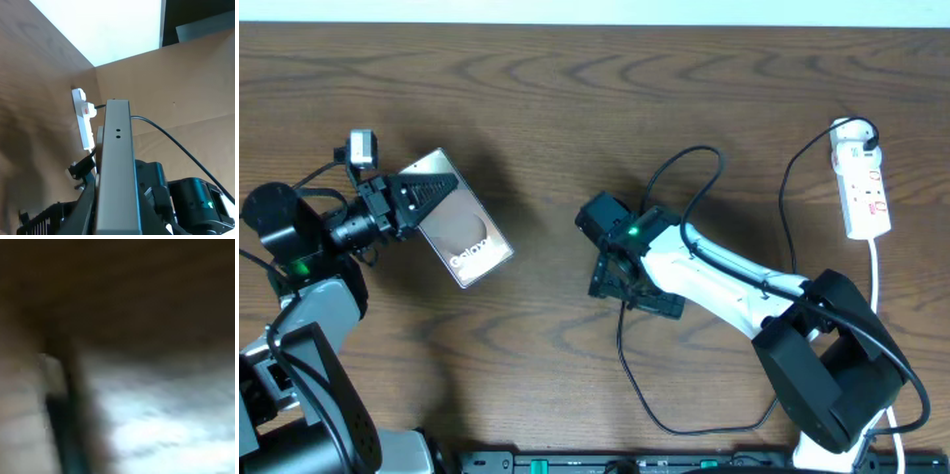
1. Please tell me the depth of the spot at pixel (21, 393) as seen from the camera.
99 mm.
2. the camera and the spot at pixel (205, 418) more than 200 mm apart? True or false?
False.
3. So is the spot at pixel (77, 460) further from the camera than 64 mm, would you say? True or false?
True.
